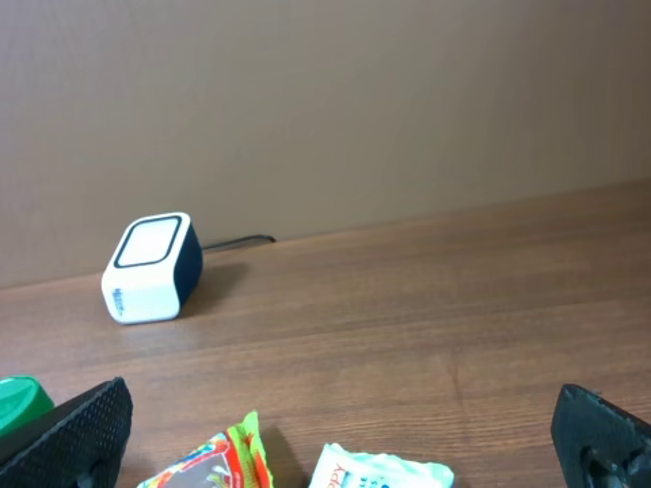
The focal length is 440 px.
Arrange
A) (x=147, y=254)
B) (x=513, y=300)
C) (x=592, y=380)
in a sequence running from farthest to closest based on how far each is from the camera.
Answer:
(x=147, y=254) > (x=513, y=300) > (x=592, y=380)

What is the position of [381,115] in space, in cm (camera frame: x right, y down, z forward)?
(7.4, -16.5, 56.4)

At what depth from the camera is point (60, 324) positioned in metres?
0.561

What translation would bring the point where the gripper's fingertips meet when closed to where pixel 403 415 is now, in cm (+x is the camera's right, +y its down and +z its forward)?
(5.4, 9.0, 22.3)

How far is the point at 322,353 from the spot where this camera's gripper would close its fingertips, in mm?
314

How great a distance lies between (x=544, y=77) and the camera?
533mm

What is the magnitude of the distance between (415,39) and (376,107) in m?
0.091

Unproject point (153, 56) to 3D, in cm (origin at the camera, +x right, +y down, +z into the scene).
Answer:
(-20.9, -23.0, 54.3)

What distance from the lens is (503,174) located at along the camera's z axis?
0.592 metres

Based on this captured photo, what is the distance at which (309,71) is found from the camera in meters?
0.543

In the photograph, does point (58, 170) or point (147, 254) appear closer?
point (147, 254)

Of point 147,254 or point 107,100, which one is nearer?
point 147,254

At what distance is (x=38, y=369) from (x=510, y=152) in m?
0.618

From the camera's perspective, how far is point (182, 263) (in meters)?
0.519

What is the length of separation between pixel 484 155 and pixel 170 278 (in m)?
0.426

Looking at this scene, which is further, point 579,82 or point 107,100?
point 107,100

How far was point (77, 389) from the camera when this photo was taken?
0.430 metres

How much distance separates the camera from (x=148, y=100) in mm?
569

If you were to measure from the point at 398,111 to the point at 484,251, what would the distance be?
20.8cm

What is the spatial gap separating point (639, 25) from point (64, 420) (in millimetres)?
663

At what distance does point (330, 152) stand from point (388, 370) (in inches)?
12.75

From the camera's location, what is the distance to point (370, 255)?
0.552m

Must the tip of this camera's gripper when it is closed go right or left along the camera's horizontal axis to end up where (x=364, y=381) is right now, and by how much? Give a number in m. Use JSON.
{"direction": "right", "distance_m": 0.029}

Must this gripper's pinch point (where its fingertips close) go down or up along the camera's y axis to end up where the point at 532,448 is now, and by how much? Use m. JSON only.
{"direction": "down", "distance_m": 0.095}

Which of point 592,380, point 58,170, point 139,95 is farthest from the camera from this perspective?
point 58,170

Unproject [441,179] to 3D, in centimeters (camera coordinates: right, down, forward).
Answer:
(16.1, -8.9, 60.0)

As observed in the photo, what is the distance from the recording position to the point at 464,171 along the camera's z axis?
0.593 meters
